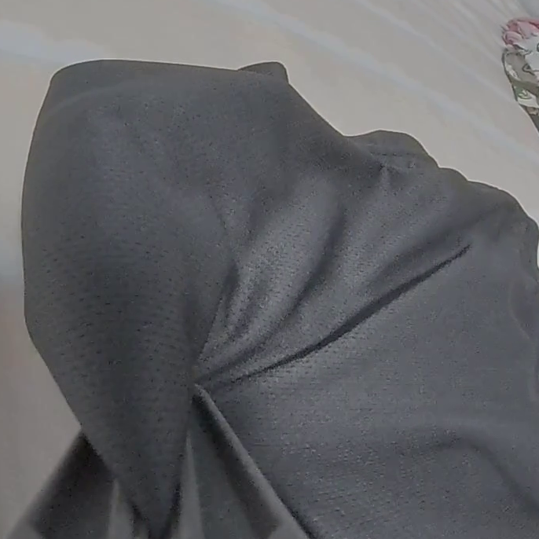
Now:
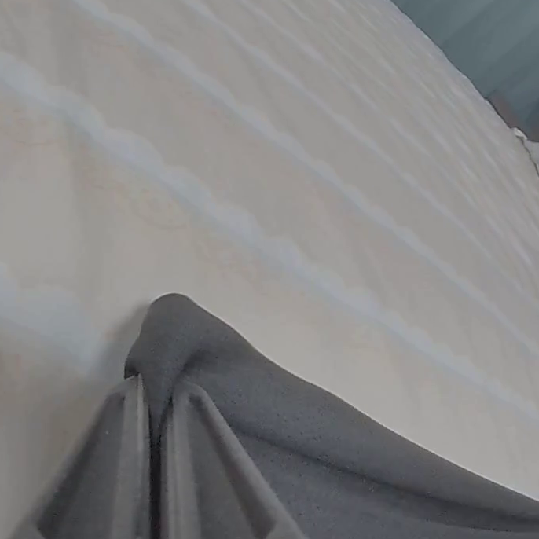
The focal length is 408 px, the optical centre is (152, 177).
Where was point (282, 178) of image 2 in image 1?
out of view
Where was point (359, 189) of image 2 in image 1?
out of view
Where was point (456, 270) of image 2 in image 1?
[374, 3]
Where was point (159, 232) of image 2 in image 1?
out of view
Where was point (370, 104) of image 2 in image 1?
out of view
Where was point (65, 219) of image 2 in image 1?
out of view
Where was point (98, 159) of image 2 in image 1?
out of view
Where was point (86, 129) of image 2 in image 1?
out of view
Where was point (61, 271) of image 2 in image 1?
out of view
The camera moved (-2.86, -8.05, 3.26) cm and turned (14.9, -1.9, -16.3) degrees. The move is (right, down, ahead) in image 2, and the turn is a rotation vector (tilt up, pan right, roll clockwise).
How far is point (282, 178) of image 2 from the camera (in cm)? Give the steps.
Match in image 1: out of view, so can't triangulate
Depth by eye ≈ 21.0 cm
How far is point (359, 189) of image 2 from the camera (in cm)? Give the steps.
Match in image 1: out of view, so can't triangulate
Depth by eye ≈ 25.1 cm
